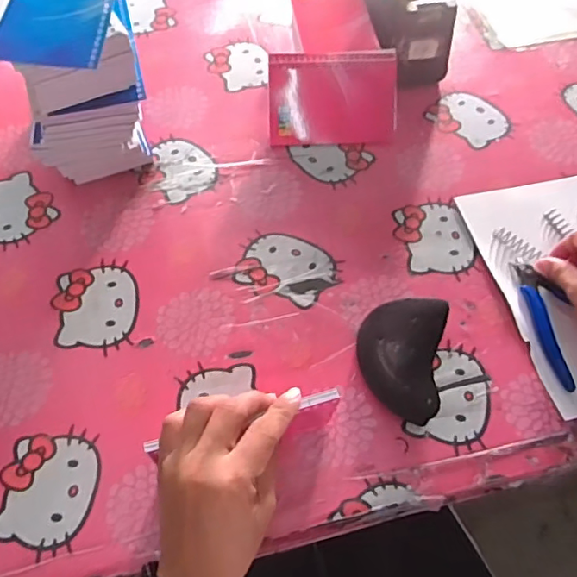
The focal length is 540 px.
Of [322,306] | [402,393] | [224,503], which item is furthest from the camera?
[322,306]

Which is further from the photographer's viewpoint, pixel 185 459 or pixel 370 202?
pixel 370 202

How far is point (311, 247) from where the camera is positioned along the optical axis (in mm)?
506

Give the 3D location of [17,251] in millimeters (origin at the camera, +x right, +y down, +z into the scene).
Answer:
(-254, -35, 489)

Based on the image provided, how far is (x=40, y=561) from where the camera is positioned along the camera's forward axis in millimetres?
374

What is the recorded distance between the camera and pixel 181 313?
469 millimetres

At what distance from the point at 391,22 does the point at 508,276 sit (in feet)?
0.939

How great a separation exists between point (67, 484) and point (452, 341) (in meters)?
0.333

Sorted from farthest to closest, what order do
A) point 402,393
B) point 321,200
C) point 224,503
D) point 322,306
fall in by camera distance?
point 321,200 > point 322,306 > point 402,393 > point 224,503

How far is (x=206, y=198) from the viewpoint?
52.5 cm

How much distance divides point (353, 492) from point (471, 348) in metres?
0.160

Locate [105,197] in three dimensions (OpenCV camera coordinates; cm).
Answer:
(-18.1, -9.0, 52.1)

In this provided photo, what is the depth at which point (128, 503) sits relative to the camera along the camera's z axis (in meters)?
0.396

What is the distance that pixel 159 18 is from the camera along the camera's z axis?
0.649 m

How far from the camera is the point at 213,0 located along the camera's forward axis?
0.673 metres

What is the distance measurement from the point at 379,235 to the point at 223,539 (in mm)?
315

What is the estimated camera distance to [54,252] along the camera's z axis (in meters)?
0.489

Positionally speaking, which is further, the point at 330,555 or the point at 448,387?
the point at 330,555

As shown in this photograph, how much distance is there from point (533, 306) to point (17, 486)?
44.7 centimetres

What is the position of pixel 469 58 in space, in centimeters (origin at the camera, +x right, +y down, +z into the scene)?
(21.1, -26.9, 63.7)

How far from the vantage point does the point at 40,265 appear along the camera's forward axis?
481 mm

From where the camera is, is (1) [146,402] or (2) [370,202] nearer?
(1) [146,402]

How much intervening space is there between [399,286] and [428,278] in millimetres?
29
